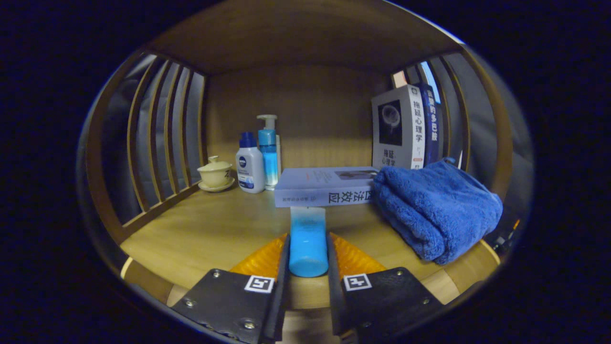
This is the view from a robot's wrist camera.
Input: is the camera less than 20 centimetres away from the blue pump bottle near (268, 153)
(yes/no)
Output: no
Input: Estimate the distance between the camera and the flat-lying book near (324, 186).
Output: 24.8 centimetres
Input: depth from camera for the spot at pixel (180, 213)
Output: 19.1 centimetres
